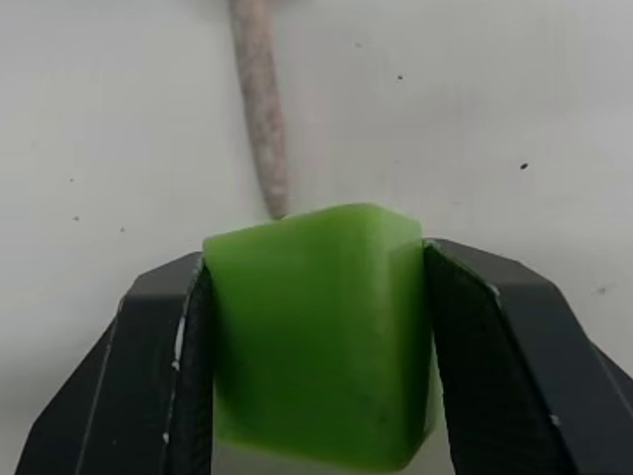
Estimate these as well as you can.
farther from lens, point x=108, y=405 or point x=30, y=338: point x=30, y=338
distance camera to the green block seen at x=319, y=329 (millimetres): 83
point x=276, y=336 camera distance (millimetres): 87
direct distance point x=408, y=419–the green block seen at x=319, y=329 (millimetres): 15
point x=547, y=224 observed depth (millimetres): 110
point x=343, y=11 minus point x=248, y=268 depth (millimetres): 23
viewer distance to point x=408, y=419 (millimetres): 83
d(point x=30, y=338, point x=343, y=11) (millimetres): 71
